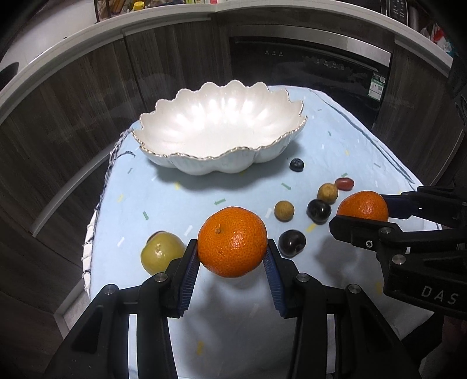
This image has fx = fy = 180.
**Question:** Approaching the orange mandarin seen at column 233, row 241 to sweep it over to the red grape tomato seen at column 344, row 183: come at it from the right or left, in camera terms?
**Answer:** left

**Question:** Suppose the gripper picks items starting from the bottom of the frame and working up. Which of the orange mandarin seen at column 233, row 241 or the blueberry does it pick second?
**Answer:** the blueberry

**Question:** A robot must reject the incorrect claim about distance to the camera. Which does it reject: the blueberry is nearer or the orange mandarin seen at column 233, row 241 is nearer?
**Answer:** the blueberry is nearer

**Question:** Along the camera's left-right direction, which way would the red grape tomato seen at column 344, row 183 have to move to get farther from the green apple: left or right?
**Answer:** right

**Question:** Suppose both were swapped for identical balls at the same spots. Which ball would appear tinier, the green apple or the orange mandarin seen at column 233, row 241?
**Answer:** the green apple

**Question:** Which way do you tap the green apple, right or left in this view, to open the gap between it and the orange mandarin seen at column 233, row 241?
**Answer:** left

